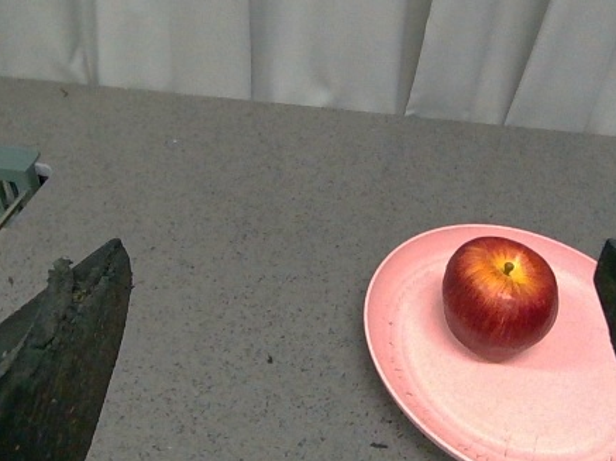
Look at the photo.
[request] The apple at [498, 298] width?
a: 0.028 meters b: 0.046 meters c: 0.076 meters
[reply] c
